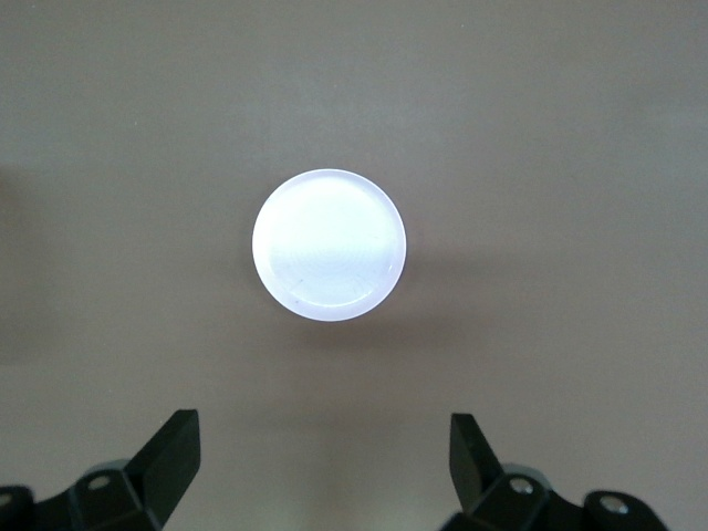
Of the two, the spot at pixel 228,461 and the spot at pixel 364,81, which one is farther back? The spot at pixel 228,461
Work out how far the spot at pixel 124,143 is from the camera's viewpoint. 50.9cm
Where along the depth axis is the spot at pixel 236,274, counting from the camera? 53.7cm
